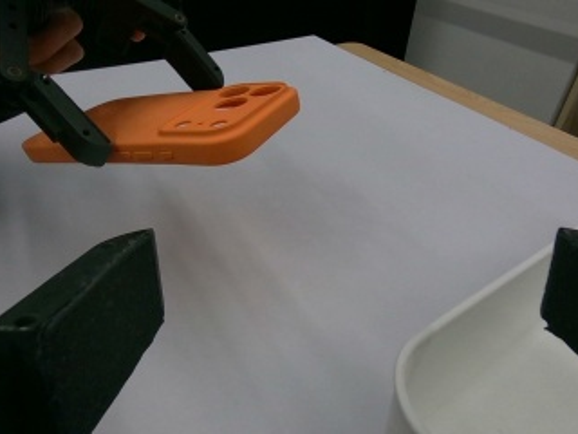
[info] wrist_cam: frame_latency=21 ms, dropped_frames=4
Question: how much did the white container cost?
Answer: i can't tell its price from the photo.

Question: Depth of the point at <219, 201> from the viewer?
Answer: 330 mm

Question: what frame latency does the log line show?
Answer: it shows a frame latency of 21 ms.

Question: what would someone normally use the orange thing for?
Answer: it's a phone case, so it's for protecting a phone from drops and scratches.

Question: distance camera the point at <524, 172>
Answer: 359 mm

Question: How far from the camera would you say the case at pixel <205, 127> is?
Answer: 172 mm

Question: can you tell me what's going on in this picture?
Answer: a dark gripper is holding an orange phone case above a white tabletop, with part of a white container at the lower right and another gripper's dark fingers at the edges.

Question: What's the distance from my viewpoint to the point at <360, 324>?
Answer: 235 mm

